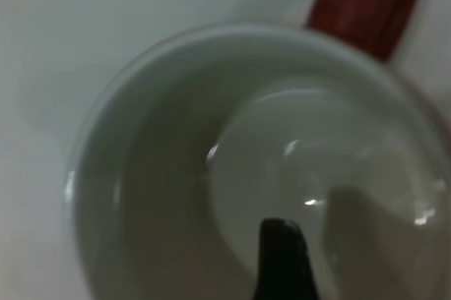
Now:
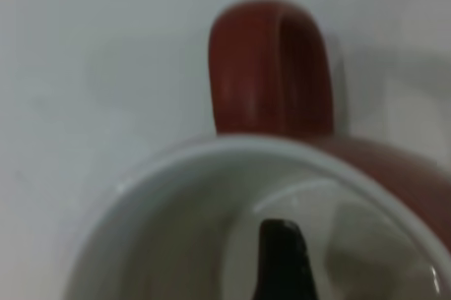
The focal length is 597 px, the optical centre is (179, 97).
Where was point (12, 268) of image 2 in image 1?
out of view
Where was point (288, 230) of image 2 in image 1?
on the gripper
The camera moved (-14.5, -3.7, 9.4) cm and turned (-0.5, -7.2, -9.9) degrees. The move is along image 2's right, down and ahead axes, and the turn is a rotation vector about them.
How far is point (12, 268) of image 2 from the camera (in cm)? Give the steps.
Match in image 1: out of view, so can't triangulate
Depth ~ 22.0 cm
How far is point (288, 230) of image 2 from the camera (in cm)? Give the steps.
Match in image 1: it moves with the camera, so can't triangulate
Depth ~ 11.7 cm
